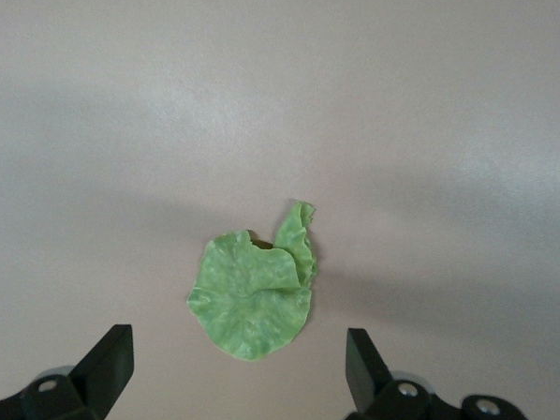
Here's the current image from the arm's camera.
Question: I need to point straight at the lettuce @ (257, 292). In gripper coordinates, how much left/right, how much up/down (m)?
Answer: right: 0.005 meters and down: 0.023 meters

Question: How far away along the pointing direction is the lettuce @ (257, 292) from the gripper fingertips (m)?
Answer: 0.146 meters

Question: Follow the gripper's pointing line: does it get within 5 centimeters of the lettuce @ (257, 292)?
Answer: yep

